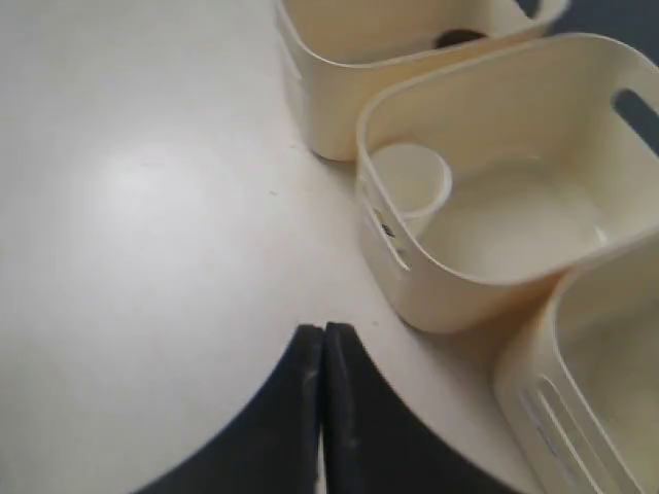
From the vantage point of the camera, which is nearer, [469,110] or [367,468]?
[367,468]

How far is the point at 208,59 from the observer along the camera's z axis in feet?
1.945

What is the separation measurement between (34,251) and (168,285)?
0.430 feet

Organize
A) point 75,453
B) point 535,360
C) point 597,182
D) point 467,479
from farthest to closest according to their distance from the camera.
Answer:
point 597,182 > point 75,453 > point 535,360 > point 467,479

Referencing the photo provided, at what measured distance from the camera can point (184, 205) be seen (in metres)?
0.491

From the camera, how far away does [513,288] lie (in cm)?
31.8

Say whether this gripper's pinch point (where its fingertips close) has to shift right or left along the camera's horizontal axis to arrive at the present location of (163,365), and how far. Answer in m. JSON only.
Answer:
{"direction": "left", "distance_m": 0.133}

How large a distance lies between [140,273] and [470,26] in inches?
17.19

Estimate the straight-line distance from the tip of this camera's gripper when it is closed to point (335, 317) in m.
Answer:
0.317

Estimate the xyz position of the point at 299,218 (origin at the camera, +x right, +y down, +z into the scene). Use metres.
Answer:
(-0.028, -0.006, 0.482)

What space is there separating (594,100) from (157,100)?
1.438 ft

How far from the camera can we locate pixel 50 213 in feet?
1.597

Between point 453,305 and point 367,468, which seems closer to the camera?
point 367,468

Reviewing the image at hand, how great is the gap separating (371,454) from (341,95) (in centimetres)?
36.5

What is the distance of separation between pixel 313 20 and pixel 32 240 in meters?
0.354

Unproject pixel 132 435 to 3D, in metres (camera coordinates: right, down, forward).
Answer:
(-0.148, 0.159, 0.387)

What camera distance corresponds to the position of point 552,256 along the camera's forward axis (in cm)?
46.3

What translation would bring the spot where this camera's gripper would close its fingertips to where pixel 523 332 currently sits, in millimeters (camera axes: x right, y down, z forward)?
(130, 39, 218)

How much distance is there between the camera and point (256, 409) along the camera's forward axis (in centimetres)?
8.0

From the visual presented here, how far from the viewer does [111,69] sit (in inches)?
23.05

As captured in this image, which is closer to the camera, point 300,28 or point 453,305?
point 453,305

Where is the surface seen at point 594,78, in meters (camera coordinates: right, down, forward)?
(0.231, -0.127, 0.444)

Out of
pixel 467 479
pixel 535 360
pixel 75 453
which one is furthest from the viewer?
pixel 75 453

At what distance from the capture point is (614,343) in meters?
0.419

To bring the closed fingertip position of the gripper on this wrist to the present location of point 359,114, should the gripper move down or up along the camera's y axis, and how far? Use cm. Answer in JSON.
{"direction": "up", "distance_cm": 12.6}

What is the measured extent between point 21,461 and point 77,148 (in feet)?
0.972

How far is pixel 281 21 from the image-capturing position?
16.13 inches
